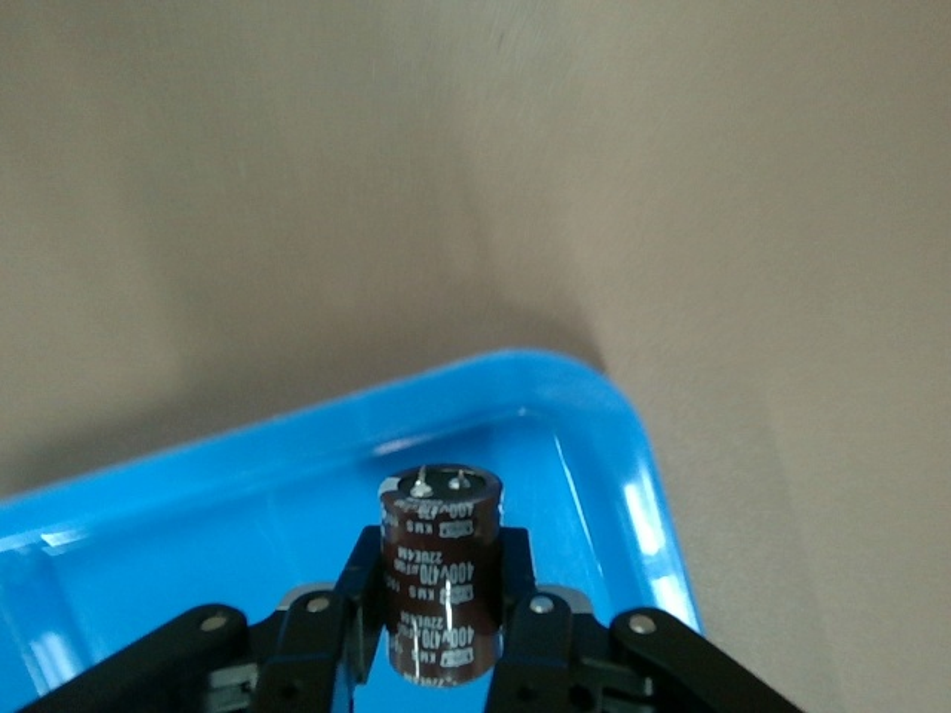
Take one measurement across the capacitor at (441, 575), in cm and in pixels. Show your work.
Physical size ≈ 2.8 cm
Edges: (385, 575), (501, 575)
Size in pixels = 501 - 385 = 116 px
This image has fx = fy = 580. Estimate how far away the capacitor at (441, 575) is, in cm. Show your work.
Distance = focal length * physical size / size in pixels = 580 * 2.8 / 116 = 14.0 cm
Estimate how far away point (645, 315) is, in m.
0.18
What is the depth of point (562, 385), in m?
0.16
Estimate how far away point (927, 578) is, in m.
0.19
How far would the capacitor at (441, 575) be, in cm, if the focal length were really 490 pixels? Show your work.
Distance = focal length * physical size / size in pixels = 490 * 2.8 / 116 = 11.8 cm
